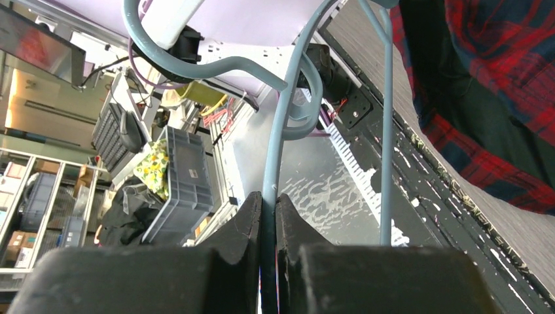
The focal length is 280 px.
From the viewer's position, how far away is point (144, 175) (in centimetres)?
103.9

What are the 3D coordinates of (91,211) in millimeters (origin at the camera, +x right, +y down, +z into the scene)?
(-2348, 657, 3606)

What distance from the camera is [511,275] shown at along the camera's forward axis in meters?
0.34

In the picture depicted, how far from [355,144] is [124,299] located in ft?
1.91

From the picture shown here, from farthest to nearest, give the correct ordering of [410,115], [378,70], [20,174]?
[20,174]
[378,70]
[410,115]

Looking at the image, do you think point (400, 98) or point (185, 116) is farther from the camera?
point (185, 116)

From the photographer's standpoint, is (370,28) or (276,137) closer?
(276,137)

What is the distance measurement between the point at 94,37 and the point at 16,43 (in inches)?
6.16

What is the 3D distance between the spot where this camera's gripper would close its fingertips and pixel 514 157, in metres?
0.38

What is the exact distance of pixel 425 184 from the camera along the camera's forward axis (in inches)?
17.84

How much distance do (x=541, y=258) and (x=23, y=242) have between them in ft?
13.44

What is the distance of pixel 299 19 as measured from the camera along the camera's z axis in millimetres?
820

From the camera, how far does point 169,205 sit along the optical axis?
0.96 m

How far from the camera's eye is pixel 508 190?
13.44 inches

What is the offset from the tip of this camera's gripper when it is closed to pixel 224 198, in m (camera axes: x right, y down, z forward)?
(-0.164, 0.111, 0.813)

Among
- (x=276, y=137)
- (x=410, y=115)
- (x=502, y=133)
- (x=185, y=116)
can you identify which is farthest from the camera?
(x=185, y=116)

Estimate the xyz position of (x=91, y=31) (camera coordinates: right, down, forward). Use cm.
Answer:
(-43.4, -30.6, 66.4)

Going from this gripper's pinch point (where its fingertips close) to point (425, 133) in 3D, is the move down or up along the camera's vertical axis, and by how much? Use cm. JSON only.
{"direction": "up", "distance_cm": 6.1}

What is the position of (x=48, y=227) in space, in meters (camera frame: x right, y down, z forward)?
(-2.651, 0.784, 3.284)

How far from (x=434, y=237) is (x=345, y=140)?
259 mm

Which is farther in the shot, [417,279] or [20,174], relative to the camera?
[20,174]

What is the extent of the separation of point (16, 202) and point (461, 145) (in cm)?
418.0

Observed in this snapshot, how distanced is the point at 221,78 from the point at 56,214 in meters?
3.68

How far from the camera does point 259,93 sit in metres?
0.95

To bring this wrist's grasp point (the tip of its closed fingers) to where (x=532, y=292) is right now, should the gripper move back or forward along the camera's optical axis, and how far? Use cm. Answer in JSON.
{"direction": "forward", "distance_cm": 17.8}

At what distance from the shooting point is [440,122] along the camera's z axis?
1.449 feet

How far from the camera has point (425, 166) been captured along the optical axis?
461mm
